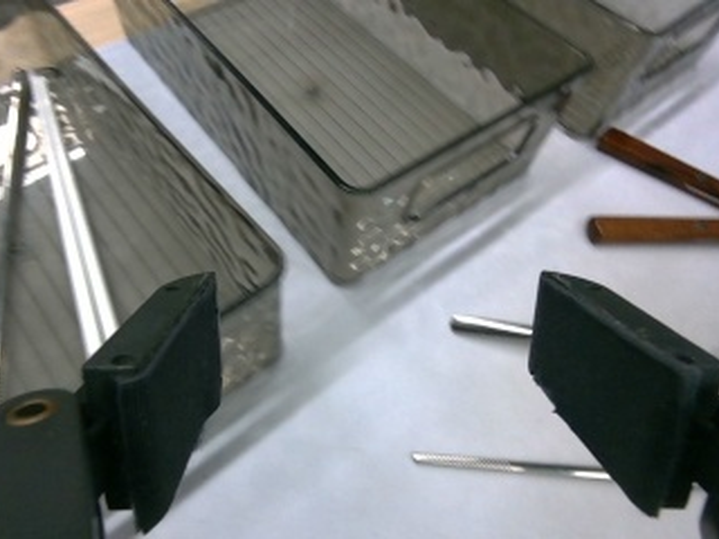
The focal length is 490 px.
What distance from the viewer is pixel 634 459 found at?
3.01 inches

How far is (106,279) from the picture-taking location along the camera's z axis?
23.6cm

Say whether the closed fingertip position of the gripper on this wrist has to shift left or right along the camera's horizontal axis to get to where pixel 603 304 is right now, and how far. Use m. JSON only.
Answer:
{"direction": "right", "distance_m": 0.037}

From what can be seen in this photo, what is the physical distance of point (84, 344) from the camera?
215 mm

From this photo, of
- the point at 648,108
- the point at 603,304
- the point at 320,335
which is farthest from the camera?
the point at 648,108

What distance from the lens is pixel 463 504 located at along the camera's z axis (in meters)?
0.203

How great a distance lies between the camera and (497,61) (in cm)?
28.3

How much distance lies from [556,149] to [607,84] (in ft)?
0.151

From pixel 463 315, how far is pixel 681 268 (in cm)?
13.2

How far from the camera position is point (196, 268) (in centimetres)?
24.4

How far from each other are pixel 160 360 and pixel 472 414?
182 millimetres

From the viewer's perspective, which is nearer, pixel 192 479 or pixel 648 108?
pixel 192 479

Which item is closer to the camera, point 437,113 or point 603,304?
point 603,304

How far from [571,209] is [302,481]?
214mm

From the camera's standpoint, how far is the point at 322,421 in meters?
0.214

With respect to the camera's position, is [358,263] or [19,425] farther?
[358,263]

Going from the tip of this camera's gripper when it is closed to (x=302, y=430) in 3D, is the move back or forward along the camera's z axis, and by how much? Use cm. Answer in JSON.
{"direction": "forward", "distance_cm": 9.8}

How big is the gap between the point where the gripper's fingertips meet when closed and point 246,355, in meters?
0.099

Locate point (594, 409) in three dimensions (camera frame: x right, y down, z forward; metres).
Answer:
(0.040, 0.024, 0.085)

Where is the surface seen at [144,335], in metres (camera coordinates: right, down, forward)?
(-0.033, 0.010, 0.073)

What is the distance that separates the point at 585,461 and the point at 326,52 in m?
0.295

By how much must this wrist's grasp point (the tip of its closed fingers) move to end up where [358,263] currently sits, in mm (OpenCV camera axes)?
(-6, -10, 124)

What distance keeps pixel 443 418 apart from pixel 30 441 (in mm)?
187

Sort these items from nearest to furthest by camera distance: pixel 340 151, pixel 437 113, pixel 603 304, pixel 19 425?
pixel 19 425 → pixel 603 304 → pixel 340 151 → pixel 437 113

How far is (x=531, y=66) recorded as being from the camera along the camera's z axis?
26.6 centimetres

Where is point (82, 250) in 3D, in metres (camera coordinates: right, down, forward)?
(-0.141, -0.010, 0.240)

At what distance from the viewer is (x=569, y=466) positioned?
0.215m
